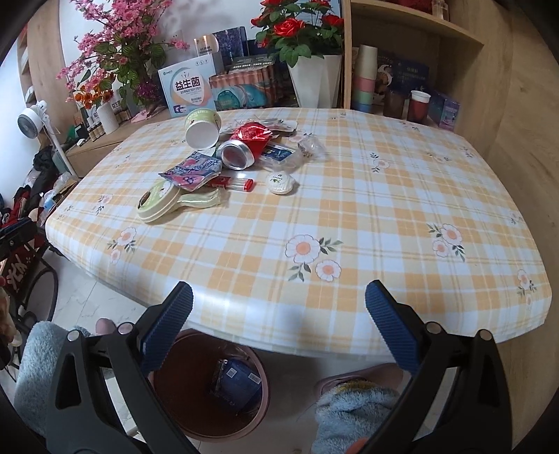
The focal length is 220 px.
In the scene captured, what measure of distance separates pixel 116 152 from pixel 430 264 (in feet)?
2.822

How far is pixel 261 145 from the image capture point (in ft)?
1.083

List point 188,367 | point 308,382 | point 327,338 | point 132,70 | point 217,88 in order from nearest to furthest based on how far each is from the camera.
point 327,338
point 188,367
point 308,382
point 217,88
point 132,70

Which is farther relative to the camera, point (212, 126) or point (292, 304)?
point (212, 126)

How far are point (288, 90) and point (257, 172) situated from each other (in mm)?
565

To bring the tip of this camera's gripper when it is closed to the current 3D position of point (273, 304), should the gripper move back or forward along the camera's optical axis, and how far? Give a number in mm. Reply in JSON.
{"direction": "forward", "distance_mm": 72}

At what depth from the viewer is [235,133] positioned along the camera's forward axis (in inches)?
15.00

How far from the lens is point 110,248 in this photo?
263 mm

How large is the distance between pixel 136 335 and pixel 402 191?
0.353 metres

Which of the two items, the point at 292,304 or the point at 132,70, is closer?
the point at 292,304

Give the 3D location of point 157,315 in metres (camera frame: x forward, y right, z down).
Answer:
(0.072, -0.051, 0.038)

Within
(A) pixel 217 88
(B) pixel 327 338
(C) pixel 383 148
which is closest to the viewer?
(B) pixel 327 338

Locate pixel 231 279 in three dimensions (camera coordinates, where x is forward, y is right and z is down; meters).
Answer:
(0.222, -0.052, 0.060)

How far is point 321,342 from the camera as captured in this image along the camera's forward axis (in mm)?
179

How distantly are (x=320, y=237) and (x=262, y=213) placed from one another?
0.274 ft

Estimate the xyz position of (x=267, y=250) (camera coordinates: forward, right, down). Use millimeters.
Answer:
(245, -15, 30)

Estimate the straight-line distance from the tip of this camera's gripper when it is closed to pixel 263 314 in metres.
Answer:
0.087

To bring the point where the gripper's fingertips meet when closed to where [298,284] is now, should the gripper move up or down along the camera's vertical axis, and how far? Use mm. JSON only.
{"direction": "down", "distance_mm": 25}

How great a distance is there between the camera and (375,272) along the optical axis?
0.212 meters

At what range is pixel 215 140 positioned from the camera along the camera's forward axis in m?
0.423

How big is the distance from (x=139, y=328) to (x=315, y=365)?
0.644m

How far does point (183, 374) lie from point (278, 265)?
465 mm

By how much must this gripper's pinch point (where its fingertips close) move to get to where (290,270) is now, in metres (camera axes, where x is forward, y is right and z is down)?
(0.096, 0.010, 0.013)

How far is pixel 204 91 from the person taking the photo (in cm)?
66.7

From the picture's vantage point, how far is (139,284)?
227 mm

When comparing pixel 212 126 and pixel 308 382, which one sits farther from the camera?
pixel 308 382

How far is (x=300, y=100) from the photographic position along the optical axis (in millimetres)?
600
